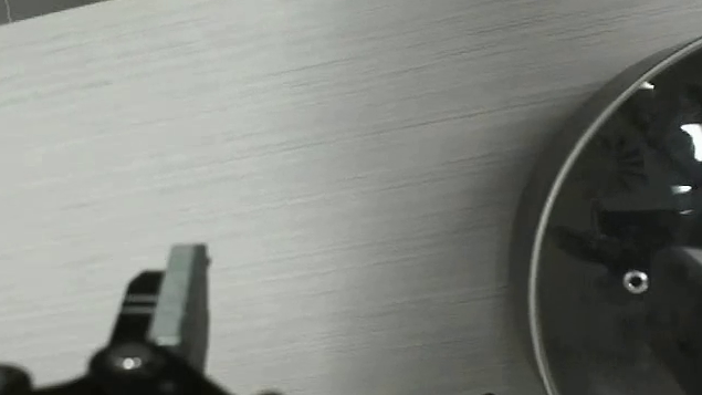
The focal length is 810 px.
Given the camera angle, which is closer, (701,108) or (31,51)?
(701,108)

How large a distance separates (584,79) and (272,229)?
20.1 cm

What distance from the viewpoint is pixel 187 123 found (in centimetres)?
49.3

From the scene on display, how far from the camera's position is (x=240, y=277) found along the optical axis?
0.500 metres

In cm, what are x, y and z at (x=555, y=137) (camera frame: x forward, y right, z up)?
(47.2, 11.5, 3.4)

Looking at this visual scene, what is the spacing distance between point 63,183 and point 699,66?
363mm

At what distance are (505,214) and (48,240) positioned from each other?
286 millimetres

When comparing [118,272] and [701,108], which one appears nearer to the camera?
[701,108]

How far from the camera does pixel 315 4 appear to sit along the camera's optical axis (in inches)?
18.93

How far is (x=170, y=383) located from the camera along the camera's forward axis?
0.108 metres

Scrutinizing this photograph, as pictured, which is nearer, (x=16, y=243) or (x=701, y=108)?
(x=701, y=108)

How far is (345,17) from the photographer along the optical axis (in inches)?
18.91

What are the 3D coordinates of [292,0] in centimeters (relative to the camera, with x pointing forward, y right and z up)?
(48.2, -3.6, 11.8)

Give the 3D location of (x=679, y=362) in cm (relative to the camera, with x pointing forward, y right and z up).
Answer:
(15.7, 6.0, -3.0)

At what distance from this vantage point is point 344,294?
1.627 ft

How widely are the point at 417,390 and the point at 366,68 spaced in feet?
0.643

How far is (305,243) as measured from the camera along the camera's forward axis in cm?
49.5

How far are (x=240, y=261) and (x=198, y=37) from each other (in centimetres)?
14.0

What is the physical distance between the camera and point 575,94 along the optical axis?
474 millimetres

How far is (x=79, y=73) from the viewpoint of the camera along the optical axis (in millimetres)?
495

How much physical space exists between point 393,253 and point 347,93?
100 mm
